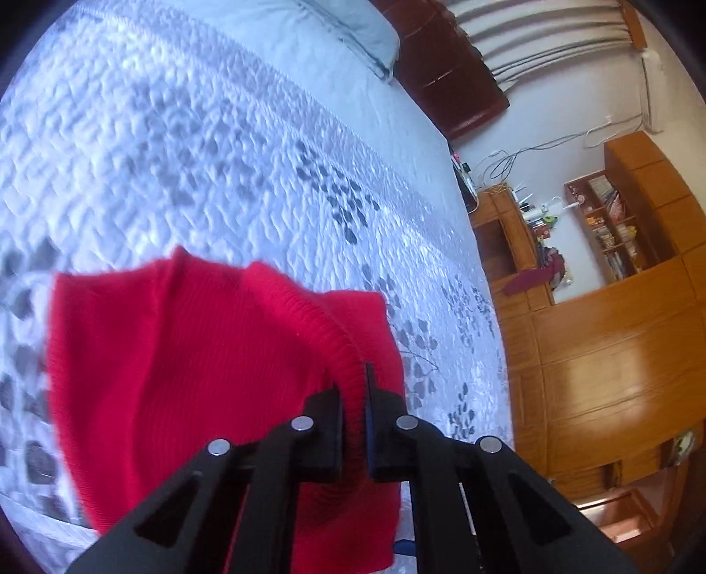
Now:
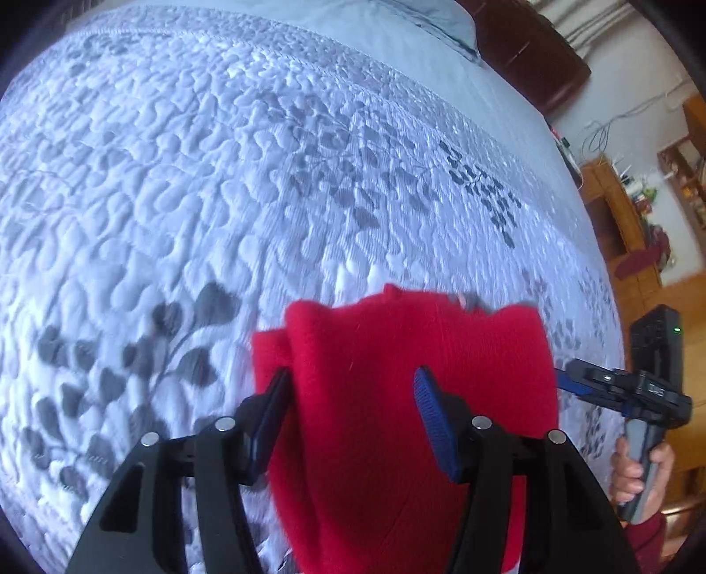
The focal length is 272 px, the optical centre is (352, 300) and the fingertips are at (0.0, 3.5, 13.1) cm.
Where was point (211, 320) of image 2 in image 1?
[38, 267]
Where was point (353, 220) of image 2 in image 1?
[170, 198]
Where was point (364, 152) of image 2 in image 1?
[206, 143]
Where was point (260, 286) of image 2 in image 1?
[76, 244]
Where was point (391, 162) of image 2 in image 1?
[231, 153]
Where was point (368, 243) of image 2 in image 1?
[176, 219]
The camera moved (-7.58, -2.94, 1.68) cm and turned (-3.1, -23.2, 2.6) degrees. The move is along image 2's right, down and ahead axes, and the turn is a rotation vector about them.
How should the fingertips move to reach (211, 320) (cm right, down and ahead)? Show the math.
Same point in image 1: (38, 267)
Lens distortion: too large to triangulate
Depth by eye ≈ 13.0 cm
Right of the camera ≈ -7.4 cm
Down from the camera ≈ 1.0 cm
Offset = (right, down, depth) - fingertips = (-7.4, 1.0, 13.0) - (0.0, 3.5, 13.1) = (-7.4, -2.5, -0.1) cm
If I closed now, would that point be between the fingertips? no
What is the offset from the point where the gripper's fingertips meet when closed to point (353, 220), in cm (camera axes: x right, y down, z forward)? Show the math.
Same point in image 1: (170, 198)
Lens distortion: too large to triangulate
Depth by eye ≈ 20.2 cm
Right of the camera ≈ 0.1 cm
Down from the camera ≈ -6.2 cm
Offset = (right, down, depth) - fingertips = (0.1, -6.2, 20.2) - (0.0, 3.5, 13.1) = (0.1, -9.7, 7.1) cm
If I closed now, would that point be between the fingertips? no
